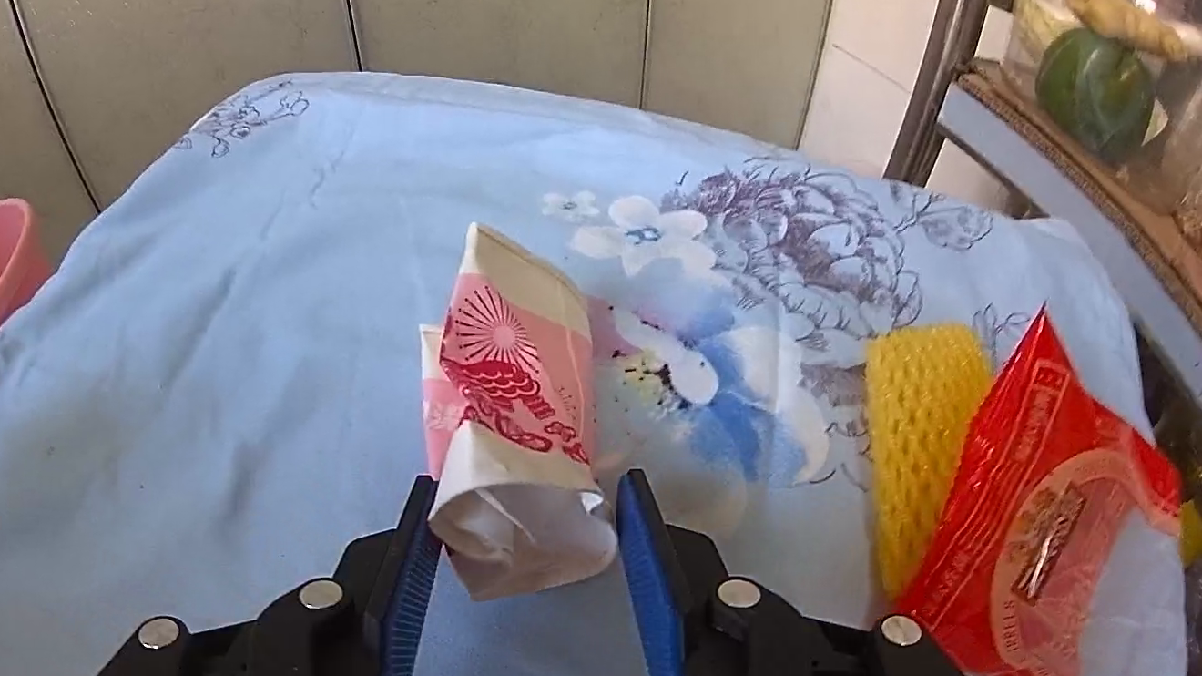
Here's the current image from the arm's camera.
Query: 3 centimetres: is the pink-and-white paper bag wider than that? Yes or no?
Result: yes
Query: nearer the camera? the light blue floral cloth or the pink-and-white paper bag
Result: the pink-and-white paper bag
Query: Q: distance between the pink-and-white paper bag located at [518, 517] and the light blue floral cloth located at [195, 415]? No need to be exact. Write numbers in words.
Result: twelve centimetres
